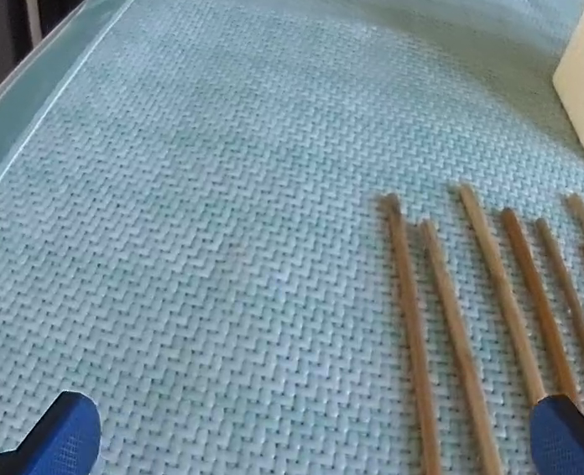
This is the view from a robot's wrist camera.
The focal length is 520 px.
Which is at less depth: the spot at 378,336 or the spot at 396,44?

the spot at 378,336

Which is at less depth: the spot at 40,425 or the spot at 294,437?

the spot at 40,425

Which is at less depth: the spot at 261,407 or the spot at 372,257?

the spot at 261,407

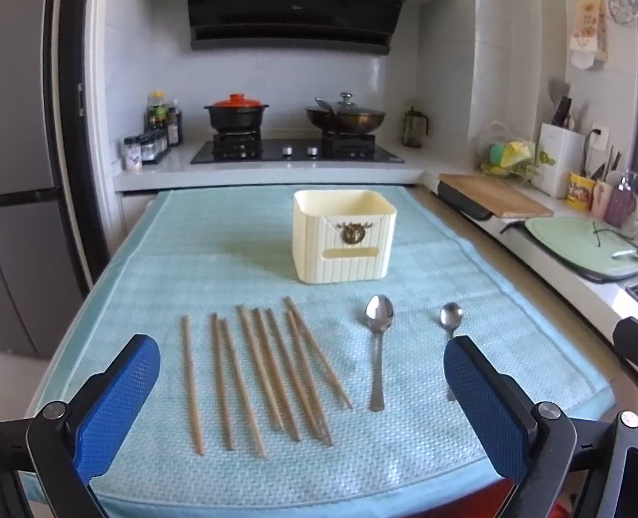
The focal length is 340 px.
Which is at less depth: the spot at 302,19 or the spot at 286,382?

the spot at 286,382

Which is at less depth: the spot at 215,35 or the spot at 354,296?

the spot at 354,296

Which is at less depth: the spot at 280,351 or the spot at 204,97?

the spot at 280,351

